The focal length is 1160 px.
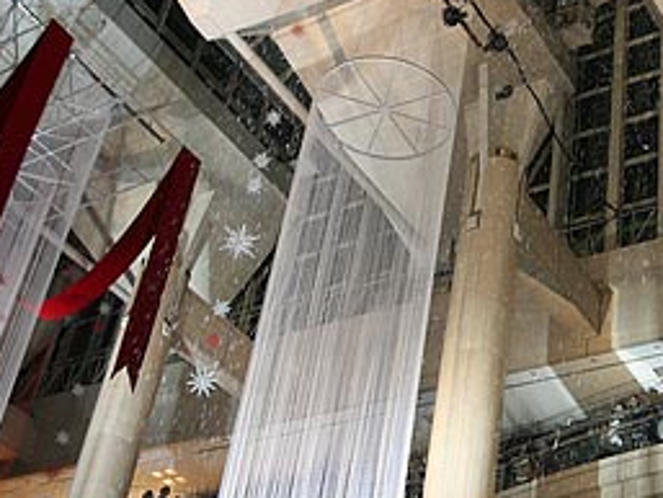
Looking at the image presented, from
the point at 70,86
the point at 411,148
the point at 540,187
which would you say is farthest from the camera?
the point at 540,187

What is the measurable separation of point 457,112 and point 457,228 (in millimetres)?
1947

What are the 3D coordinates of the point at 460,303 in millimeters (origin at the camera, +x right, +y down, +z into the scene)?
(1509, 632, 13479)

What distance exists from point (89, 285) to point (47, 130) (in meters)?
2.24

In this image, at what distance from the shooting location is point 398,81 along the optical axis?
1292cm

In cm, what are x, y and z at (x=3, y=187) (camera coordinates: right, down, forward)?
(-331, -62, 1250)

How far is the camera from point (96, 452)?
15530 mm

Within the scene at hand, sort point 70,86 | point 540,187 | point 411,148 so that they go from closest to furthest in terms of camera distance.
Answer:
point 411,148, point 70,86, point 540,187

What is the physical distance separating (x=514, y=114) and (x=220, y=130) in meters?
4.41

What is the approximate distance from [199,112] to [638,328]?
23.6 feet

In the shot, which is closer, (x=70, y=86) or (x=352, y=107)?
(x=352, y=107)

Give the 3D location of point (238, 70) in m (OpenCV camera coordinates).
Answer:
(-1.34, -2.63, 17.72)

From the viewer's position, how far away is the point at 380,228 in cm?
1156

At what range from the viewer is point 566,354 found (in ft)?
58.1

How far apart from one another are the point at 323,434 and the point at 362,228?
2.20 metres

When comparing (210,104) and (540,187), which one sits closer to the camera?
(210,104)

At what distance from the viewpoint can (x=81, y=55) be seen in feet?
52.9

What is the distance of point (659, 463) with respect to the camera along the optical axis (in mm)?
14743

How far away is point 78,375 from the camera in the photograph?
26.4 meters

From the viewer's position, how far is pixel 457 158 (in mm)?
14791

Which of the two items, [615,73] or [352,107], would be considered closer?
[352,107]

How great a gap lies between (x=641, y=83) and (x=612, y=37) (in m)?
1.16

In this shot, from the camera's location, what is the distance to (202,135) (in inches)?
676
